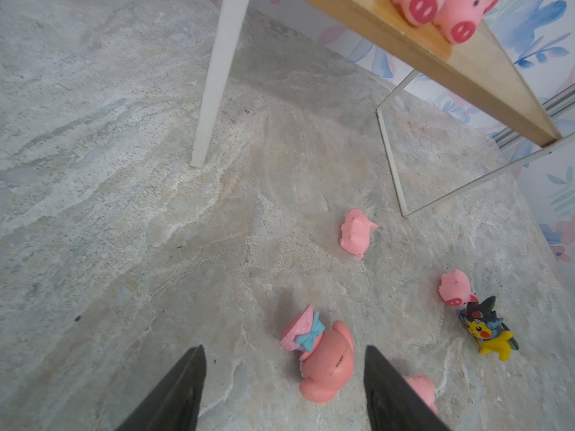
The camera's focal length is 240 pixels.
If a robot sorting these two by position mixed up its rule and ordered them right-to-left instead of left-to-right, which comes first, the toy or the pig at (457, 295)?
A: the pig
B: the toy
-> A
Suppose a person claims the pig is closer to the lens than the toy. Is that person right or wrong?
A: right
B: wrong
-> B
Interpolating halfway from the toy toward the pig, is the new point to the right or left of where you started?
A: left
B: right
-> B
